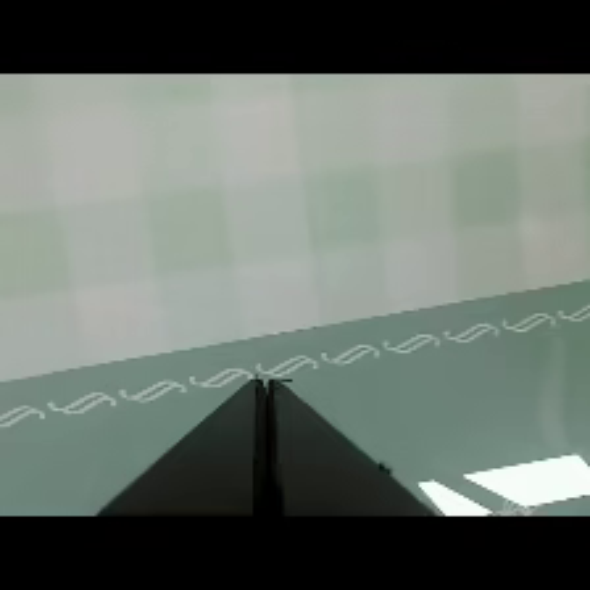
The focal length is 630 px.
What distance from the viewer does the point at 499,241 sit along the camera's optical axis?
0.341m

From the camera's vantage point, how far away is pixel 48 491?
31.6 centimetres

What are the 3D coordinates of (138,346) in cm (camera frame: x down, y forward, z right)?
(2.0, 31.2, -6.7)

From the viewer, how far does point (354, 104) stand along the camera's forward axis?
0.308 meters

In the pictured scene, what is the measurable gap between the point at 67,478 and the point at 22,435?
3.1cm

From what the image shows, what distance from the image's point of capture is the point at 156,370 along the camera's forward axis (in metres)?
0.316

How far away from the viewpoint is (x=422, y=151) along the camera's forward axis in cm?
32.1

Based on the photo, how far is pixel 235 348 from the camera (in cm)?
32.3

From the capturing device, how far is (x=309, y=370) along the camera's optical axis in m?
0.333

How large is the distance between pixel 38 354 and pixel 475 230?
0.759 feet

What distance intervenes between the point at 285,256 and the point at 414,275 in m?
0.071

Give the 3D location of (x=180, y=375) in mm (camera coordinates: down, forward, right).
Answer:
(35, 319, -48)

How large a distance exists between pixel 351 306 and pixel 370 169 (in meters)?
0.071

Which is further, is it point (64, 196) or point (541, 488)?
point (541, 488)

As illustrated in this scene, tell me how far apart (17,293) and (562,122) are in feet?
0.945

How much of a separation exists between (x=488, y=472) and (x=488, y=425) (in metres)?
0.029

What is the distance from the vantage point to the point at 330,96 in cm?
30.5

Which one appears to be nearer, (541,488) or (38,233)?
(38,233)

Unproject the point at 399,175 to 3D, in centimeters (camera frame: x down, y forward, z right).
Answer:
(-6.6, 32.1, 6.3)

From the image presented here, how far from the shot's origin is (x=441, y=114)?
1.045 ft
